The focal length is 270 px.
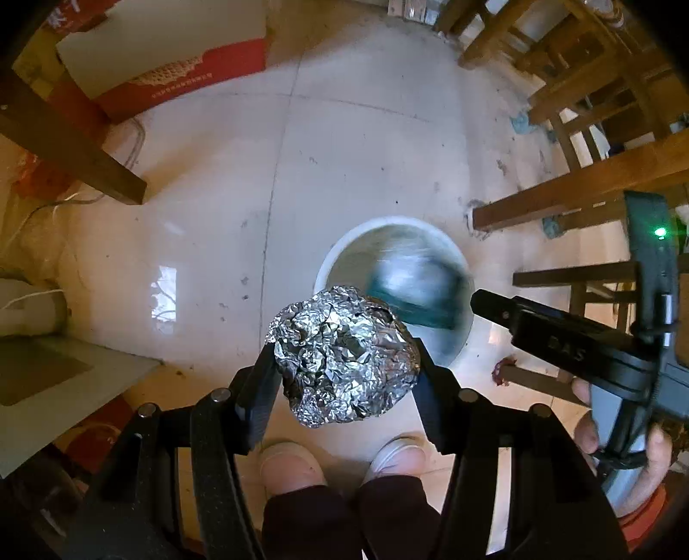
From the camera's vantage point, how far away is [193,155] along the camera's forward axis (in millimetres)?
358

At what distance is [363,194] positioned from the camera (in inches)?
16.50

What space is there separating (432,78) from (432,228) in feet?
1.612

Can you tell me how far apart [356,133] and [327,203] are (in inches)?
5.89

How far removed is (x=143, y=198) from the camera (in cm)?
33.7

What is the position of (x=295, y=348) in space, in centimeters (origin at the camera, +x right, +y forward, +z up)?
(-2.0, 10.6, -2.9)

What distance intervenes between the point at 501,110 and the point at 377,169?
47.0 cm

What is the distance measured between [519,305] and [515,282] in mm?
446

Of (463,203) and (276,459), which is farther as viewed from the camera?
(463,203)

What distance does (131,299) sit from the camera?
0.328 meters

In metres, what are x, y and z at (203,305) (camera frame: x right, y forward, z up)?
(-0.212, 0.357, -0.041)

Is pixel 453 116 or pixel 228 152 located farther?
pixel 453 116

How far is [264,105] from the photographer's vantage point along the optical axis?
1.268ft

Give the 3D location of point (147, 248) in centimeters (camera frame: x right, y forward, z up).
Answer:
(-31.4, 33.8, 4.7)

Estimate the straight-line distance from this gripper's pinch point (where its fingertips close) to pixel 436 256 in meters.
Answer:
0.196

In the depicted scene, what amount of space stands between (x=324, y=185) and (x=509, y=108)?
2.011ft

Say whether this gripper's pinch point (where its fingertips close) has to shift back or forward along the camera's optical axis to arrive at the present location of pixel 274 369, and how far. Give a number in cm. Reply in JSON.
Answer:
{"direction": "back", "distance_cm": 2.6}

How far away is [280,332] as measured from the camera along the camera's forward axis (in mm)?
109

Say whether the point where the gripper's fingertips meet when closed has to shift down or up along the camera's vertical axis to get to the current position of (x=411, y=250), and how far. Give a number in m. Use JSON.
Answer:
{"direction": "up", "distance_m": 0.067}

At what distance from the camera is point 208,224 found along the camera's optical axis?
363 millimetres

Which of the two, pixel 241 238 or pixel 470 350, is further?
pixel 470 350

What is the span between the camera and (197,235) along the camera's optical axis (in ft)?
1.177

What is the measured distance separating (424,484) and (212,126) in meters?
0.835

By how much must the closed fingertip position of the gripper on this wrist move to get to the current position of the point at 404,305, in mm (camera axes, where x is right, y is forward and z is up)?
(82, 226, -3)

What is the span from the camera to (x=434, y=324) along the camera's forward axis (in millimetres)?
318
